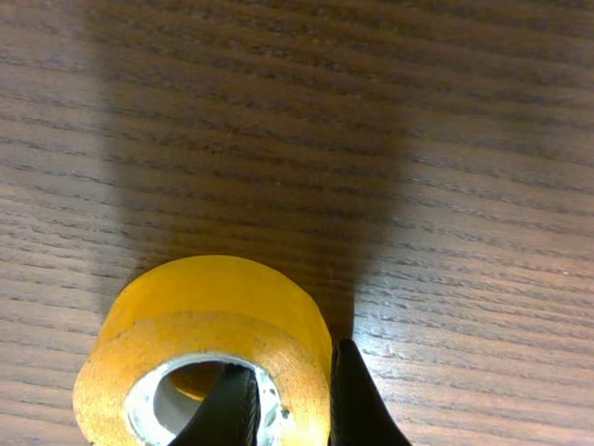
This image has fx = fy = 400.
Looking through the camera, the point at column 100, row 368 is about 7.4cm away.
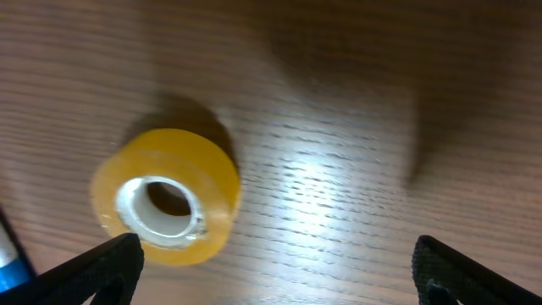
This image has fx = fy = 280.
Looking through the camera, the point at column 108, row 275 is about 8.2cm away.
